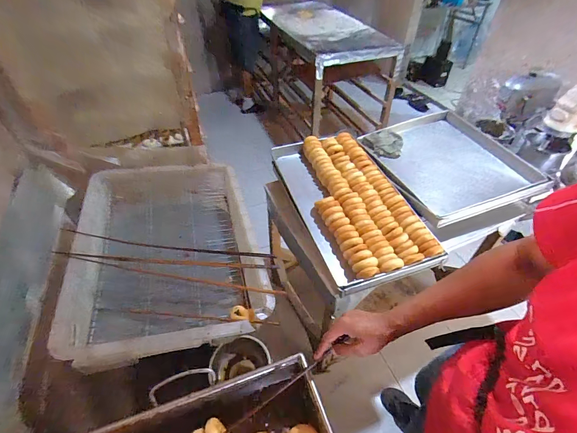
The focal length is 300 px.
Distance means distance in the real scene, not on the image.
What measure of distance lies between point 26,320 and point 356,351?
0.761m

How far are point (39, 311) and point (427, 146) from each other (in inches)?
56.14

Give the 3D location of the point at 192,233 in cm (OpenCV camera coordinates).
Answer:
(-32.7, 5.7, 103.0)

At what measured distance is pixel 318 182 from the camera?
1.165 metres

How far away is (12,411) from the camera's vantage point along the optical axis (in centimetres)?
59.7

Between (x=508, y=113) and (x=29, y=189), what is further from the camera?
(x=508, y=113)

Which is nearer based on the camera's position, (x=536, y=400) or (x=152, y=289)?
(x=536, y=400)

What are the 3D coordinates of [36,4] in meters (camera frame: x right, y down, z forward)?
(-0.637, -0.535, 0.765)

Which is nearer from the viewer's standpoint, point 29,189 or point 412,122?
point 29,189

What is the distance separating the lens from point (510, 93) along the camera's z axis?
2074 millimetres

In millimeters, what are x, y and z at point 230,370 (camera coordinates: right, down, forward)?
(-185, 489, 963)

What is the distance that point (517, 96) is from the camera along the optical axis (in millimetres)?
2056

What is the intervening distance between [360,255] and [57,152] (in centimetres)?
103.2

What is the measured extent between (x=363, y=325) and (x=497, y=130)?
7.735 feet

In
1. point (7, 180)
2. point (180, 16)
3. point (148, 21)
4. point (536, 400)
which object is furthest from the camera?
point (180, 16)

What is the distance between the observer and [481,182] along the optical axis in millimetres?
1124

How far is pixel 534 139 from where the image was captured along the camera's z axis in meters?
2.089

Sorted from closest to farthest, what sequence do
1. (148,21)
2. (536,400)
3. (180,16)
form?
(536,400) → (148,21) → (180,16)

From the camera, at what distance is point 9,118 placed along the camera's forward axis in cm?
86.6

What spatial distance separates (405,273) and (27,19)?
1222 mm

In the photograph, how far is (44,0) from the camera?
76.2cm

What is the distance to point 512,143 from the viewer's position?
222.2 centimetres

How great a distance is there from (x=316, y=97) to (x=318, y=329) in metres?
2.028
